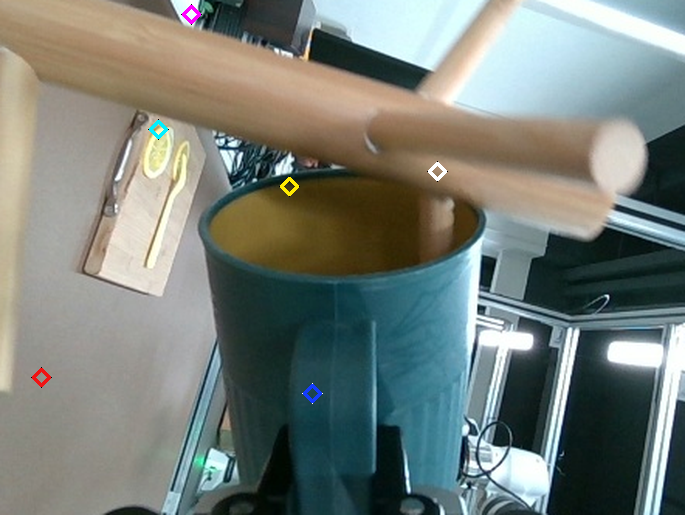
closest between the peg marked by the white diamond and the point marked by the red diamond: the peg marked by the white diamond
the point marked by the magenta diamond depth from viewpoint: 0.754 meters
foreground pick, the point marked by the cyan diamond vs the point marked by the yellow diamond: the point marked by the yellow diamond
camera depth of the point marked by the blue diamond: 0.120 meters
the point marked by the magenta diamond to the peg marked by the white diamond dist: 0.695 meters
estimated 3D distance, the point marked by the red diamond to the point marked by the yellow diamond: 0.522 meters
